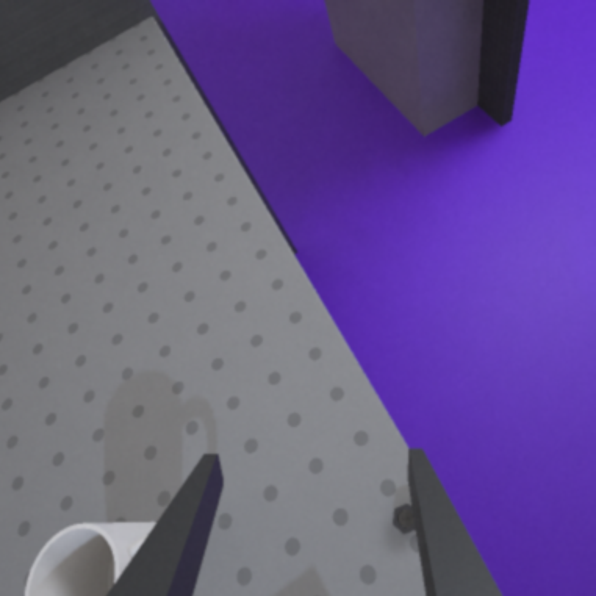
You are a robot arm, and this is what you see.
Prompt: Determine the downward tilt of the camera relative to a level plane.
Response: 59°

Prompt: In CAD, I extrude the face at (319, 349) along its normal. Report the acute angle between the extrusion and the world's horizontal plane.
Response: 90°

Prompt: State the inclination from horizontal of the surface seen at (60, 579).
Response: 90°

